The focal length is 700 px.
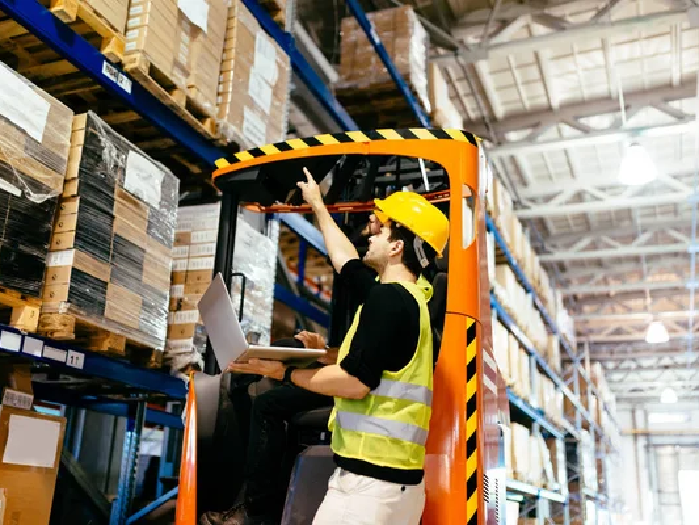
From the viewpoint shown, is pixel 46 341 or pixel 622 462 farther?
pixel 622 462

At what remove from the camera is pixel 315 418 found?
2818 millimetres

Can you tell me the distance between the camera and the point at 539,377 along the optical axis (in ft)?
35.8

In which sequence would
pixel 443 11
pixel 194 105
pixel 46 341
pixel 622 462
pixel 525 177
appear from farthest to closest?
pixel 622 462, pixel 525 177, pixel 443 11, pixel 194 105, pixel 46 341

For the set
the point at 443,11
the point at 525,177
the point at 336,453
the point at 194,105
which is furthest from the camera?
the point at 525,177

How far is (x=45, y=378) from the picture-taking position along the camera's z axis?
4887 mm

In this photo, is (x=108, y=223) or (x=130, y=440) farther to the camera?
(x=130, y=440)

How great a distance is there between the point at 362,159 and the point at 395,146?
0.30 m

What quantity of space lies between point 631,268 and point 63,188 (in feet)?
48.9

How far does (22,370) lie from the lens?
3525mm

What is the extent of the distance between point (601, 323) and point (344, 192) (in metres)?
17.5

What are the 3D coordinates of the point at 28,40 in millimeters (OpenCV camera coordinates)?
(-1661, -1149, 3639)

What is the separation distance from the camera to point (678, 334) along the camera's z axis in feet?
62.6

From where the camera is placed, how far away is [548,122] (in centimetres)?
1073

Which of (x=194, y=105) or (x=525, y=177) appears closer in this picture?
(x=194, y=105)

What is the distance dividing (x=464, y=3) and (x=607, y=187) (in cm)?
568

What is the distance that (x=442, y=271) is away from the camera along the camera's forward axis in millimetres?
2941

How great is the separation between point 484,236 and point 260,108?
2.39 m

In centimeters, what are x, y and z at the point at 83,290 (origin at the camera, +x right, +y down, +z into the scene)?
(-124, 13, 327)

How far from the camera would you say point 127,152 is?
372 centimetres

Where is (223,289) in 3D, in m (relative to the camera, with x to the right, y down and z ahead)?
(-0.43, 0.09, 2.38)

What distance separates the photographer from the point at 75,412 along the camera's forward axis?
24.7 ft

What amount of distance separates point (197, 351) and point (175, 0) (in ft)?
6.69
